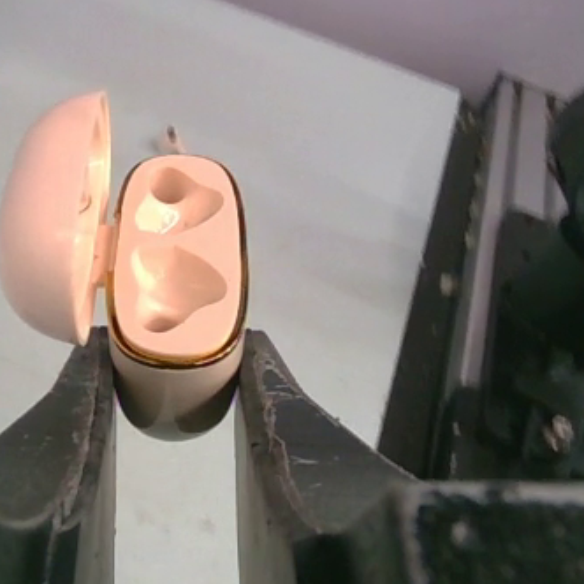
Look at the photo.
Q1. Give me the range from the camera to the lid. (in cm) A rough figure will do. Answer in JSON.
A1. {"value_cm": 11}

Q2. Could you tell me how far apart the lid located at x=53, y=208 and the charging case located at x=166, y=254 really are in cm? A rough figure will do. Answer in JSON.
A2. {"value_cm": 2}

